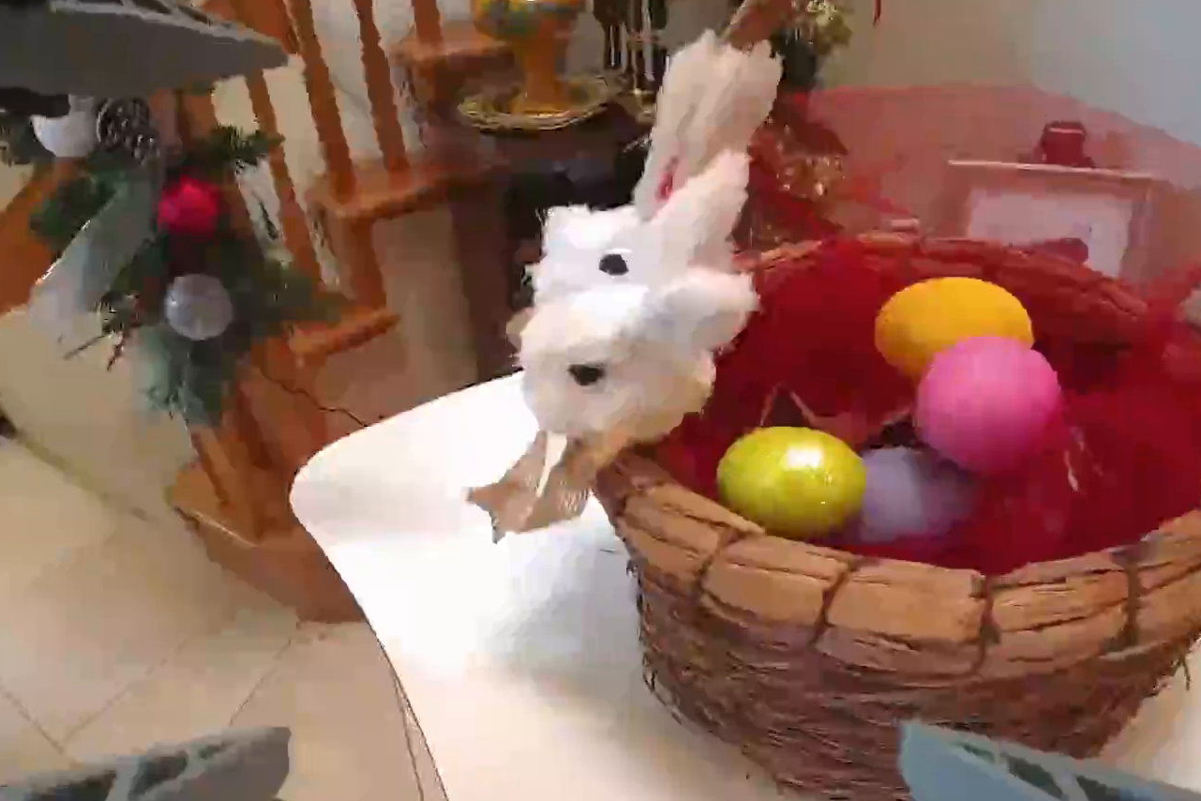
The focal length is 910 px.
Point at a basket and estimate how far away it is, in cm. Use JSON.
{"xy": [906, 624], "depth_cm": 22.8}
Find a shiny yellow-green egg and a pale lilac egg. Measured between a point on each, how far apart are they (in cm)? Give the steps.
Shiny yellow-green egg: pixel (788, 483), depth ≈ 26.6 cm
Pale lilac egg: pixel (911, 495), depth ≈ 27.4 cm
Gap across the image ≈ 4.0 cm
Depth gap = 27.4 − 26.6 = 0.8 cm
Straight-line distance = √(gap across the image² + depth gap²) = √(4.0² + 0.8²) = 4.1 cm
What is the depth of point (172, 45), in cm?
22.3
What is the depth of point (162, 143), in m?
0.93
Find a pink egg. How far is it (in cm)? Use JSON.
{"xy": [991, 403], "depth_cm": 24.6}
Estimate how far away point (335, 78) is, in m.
1.40
